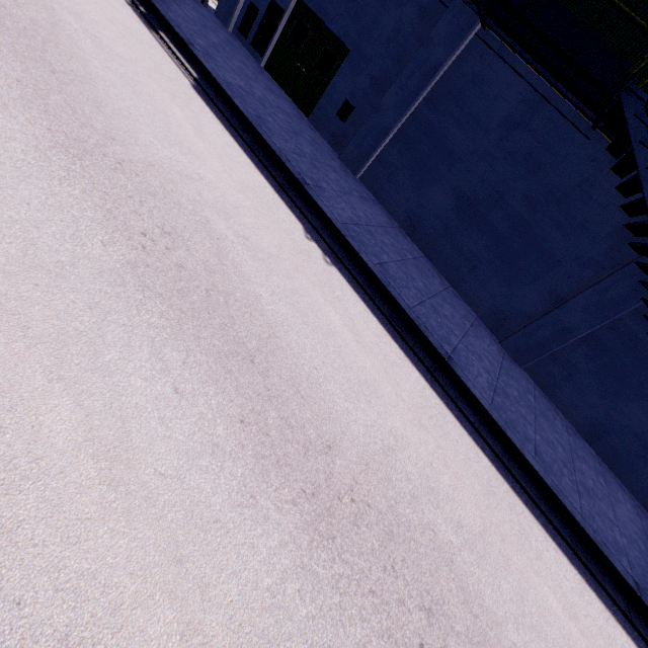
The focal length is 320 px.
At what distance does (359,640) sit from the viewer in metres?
2.61

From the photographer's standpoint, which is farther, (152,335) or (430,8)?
(430,8)

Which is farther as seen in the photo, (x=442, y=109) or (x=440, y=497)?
(x=442, y=109)

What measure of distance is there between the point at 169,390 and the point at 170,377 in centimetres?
13

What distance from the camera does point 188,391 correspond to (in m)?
2.96

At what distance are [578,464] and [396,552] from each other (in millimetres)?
6965

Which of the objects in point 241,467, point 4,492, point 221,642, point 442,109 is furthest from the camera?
point 442,109

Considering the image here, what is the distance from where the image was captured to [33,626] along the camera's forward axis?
5.48 ft

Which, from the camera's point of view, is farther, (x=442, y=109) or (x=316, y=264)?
(x=442, y=109)

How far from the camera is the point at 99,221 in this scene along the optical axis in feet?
11.4

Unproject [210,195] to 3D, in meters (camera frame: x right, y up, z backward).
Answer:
(-1.81, 2.04, -5.15)

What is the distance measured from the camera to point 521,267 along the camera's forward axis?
918 cm

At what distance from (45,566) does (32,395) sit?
1.06 metres

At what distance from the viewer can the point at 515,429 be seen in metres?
6.56

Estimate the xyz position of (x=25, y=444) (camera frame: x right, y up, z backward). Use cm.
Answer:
(-190, -77, -206)

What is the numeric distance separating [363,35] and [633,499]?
50.9ft

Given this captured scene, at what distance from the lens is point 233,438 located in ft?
9.71

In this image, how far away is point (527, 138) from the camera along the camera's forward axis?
8.50 m

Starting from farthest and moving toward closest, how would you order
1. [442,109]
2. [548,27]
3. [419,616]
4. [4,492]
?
[442,109] → [548,27] → [419,616] → [4,492]

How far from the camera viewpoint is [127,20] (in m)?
7.34

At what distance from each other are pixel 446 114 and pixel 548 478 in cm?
954

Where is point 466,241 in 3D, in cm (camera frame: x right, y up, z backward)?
(430, 249, -979)

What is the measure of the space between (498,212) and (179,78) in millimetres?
8724
